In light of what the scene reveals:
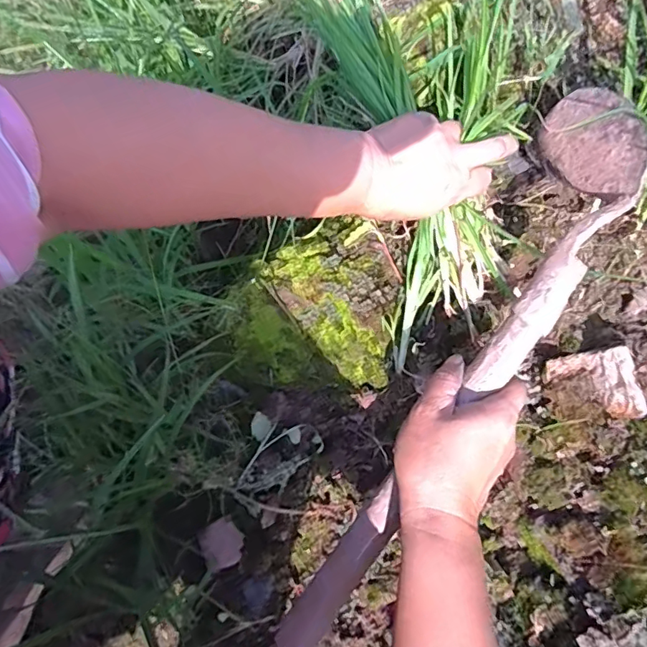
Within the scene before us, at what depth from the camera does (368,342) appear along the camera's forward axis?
43.4 centimetres

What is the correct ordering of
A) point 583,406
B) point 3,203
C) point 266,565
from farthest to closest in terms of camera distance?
point 266,565
point 583,406
point 3,203

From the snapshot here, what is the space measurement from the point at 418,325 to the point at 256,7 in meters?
0.456

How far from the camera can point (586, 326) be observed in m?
0.401

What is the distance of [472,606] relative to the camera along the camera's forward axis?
0.873ft

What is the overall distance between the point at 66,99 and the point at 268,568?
0.488m

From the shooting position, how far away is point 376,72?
376mm

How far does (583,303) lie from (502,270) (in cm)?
8.2

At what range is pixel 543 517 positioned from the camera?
0.393 m

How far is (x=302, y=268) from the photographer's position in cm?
47.6

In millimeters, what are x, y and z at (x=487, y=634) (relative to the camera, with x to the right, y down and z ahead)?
(87, 163, 263)

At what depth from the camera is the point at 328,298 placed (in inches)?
17.63

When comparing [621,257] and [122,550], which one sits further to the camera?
[122,550]

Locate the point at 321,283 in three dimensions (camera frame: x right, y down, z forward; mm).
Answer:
(-1, -37, 454)

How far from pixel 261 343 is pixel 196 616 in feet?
1.032

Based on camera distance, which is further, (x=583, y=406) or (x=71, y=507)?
(x=71, y=507)

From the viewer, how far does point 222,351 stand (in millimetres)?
494

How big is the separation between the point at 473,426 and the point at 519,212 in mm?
223

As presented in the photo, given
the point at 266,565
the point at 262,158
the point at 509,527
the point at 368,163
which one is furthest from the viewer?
the point at 266,565

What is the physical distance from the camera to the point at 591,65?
424 millimetres

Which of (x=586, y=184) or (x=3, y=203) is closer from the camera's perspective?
(x=3, y=203)

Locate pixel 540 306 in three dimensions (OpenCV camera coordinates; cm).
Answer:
(14.5, -1.2, 32.2)

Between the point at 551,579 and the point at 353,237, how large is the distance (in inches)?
13.14
